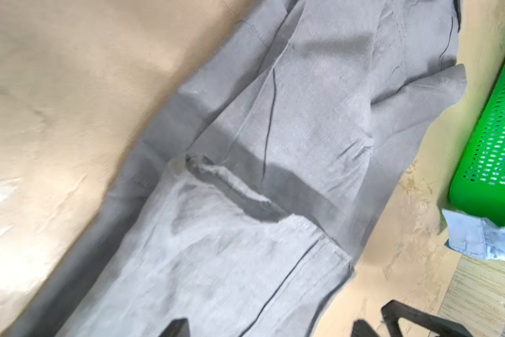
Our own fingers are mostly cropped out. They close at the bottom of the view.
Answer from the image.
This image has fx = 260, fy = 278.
the grey cloth seen at <300, 118> offset left or right of the gripper: 2.5 centimeters to the right
end effector approach offset of the grey cloth seen at <300, 118>: 12.8 centimeters
